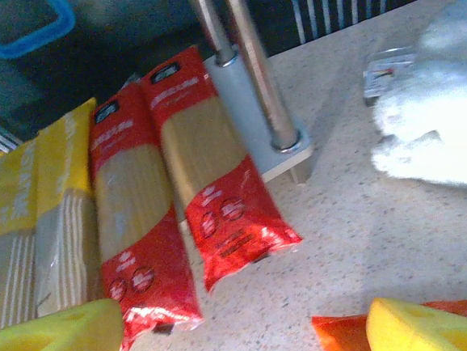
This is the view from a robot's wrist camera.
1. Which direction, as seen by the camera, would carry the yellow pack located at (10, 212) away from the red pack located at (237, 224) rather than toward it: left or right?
left
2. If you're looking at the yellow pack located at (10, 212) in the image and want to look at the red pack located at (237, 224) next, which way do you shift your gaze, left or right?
right
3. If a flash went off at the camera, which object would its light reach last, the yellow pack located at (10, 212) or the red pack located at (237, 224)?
the yellow pack
